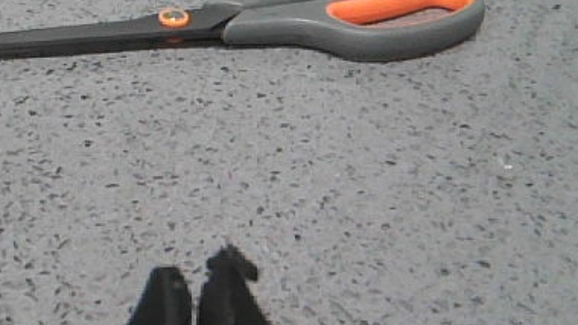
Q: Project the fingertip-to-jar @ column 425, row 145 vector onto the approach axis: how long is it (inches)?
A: There isn't a jar in this view.
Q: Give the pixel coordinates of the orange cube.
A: I'd need a view that shows the orange cube, and this one doesn't.
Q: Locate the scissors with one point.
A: column 241, row 18
